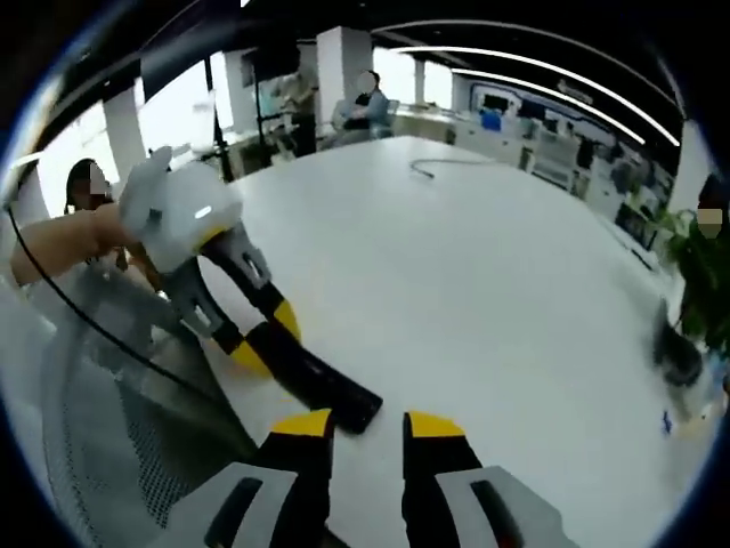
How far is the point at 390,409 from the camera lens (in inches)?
7.53

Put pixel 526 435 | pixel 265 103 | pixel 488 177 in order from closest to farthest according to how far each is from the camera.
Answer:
1. pixel 526 435
2. pixel 488 177
3. pixel 265 103

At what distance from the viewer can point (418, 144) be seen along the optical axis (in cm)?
91.0

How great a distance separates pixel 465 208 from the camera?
448mm

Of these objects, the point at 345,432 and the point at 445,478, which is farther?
the point at 345,432

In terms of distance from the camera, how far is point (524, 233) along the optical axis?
393 millimetres

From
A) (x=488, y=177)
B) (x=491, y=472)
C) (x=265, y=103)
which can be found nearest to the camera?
(x=491, y=472)

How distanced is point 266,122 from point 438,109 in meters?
3.90

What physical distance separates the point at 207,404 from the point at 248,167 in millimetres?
2420

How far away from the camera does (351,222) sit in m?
0.40

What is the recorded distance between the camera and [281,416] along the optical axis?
0.606ft

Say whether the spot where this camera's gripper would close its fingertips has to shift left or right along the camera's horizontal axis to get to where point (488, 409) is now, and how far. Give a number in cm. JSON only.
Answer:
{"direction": "right", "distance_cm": 10.2}

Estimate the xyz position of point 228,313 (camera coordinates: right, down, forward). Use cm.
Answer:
(-17.0, 2.2, 26.6)

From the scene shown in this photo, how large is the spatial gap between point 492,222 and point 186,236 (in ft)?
1.58

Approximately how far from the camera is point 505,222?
0.42m

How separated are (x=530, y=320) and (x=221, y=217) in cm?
32.9

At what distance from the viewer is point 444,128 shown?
103.71 inches

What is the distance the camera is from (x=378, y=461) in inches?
6.28

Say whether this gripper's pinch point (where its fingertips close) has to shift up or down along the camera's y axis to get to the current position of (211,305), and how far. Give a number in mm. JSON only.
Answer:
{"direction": "up", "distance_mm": 47}

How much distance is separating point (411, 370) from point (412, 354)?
0.69 inches

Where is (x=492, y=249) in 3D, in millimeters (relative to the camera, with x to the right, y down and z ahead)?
(206, -75, 350)

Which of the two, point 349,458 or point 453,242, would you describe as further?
point 453,242

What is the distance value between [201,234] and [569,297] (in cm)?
44.1

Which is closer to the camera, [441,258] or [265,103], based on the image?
[441,258]

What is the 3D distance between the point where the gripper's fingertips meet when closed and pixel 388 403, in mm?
78

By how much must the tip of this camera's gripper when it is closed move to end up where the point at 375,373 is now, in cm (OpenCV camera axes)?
(-0.2, 1.7, 8.8)

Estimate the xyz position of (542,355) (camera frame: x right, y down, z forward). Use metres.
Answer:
(0.201, 0.068, 0.216)
